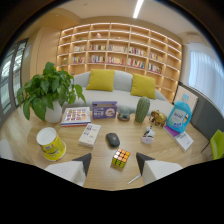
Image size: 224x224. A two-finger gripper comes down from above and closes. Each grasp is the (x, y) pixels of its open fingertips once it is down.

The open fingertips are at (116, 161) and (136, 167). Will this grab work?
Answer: No

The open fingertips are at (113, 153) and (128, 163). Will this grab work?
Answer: Yes

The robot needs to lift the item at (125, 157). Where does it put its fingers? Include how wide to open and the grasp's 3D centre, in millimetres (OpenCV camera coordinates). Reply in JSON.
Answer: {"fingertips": [[112, 154], [129, 161]], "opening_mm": 77, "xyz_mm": [36, 191, 326]}

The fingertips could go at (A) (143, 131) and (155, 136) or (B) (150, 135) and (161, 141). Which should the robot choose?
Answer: A

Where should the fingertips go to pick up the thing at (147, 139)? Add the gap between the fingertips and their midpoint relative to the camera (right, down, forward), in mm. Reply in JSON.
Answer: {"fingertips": [[142, 131], [156, 135]], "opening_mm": 87, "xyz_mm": [218, 124, 466]}

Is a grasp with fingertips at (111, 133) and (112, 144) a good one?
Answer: No

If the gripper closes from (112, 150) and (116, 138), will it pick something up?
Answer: No

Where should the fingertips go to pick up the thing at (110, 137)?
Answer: [[105, 143], [119, 137]]

